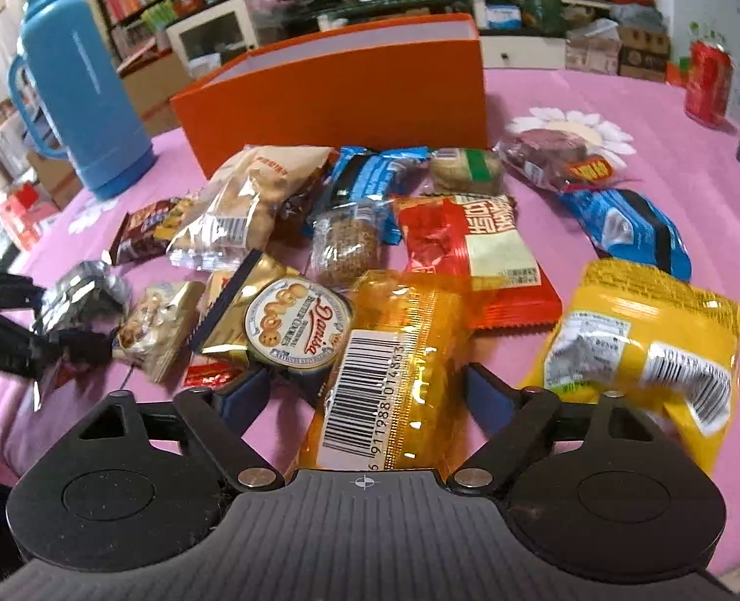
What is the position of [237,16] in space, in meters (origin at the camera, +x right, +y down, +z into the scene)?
(-0.622, -1.316, 1.246)

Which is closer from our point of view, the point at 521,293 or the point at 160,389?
the point at 521,293

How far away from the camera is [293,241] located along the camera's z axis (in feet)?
0.814

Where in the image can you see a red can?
(709,82)

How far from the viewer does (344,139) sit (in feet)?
0.938

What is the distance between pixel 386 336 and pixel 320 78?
21.7 centimetres

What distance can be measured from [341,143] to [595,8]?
5.466 ft

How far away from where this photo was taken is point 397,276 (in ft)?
0.518

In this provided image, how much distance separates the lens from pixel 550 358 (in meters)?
0.130

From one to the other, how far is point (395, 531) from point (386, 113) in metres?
0.284

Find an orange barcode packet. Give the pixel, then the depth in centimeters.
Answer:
(391, 365), 12.7 centimeters

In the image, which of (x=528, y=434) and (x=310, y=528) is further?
(x=528, y=434)

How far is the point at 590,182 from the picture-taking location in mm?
196

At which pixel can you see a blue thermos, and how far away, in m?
[81, 89], 0.311 m

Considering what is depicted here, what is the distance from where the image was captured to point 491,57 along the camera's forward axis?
3.990ft

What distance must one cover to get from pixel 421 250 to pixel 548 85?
1.237ft

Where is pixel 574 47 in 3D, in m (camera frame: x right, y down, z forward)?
(0.851, -1.036, 1.075)

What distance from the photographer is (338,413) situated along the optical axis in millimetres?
125

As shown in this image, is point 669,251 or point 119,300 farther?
point 119,300

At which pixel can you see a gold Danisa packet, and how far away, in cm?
(283, 321), 16.7 cm

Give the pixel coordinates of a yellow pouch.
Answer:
[643,346]

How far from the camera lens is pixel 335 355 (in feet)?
0.539
